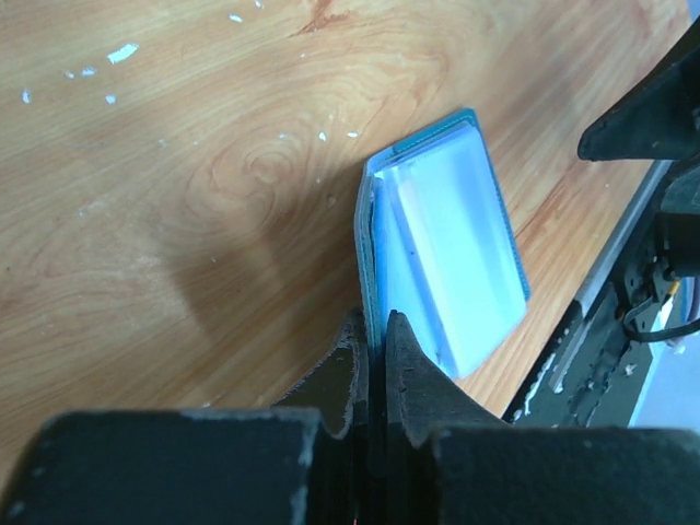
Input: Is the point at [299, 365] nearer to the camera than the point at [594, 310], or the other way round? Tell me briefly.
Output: Should be the point at [299, 365].
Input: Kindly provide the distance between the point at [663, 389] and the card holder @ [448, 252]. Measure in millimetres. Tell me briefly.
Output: Around 326 mm.
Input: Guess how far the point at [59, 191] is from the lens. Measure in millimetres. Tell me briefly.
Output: 120 mm, roughly.
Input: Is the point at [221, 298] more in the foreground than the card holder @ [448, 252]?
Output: Yes
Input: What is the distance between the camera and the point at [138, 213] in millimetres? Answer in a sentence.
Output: That's 131 mm.
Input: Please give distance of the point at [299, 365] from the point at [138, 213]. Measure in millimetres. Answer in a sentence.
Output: I get 69 mm.
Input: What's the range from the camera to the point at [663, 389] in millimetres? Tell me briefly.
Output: Looks like 391 mm.
